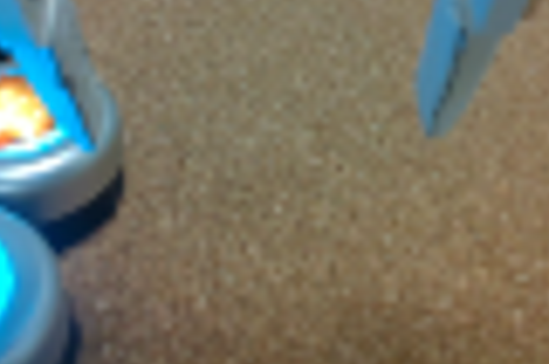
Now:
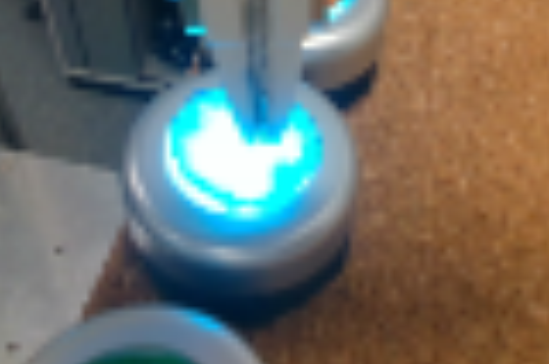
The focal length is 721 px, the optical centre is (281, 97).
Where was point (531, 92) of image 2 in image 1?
[277, 201]
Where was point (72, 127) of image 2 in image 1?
out of view
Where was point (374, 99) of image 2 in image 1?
[118, 224]
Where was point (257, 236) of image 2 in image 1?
out of view
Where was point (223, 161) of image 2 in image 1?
out of view
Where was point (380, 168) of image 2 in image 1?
[115, 297]
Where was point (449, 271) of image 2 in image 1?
out of view
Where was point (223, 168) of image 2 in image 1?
out of view
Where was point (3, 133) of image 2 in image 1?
out of view
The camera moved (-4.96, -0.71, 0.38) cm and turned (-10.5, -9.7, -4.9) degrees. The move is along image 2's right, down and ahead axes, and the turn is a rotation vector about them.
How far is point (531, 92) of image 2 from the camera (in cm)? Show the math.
Same point in image 1: (277, 201)
Lens distortion: small
Corrected for the turn = (277, 201) rotated by (10.5, 9.7, 4.9) degrees = (396, 73)
Disparity in x = 396 − 531 = -135 px
Pixels from centre = 396 − 281 = 115 px
Depth = (focal length × move right − pixels from centre × move ahead) ÷ disparity = (721 × (-4.96) − 115 × 0.38) ÷ (-135) = (-3576.16 − 43.7) ÷ (-135) = -3619.86 ÷ (-135) = 26.8 cm
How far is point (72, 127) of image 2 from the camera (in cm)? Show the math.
Same point in image 1: out of view, so can't triangulate
Depth ≈ 172.0 cm
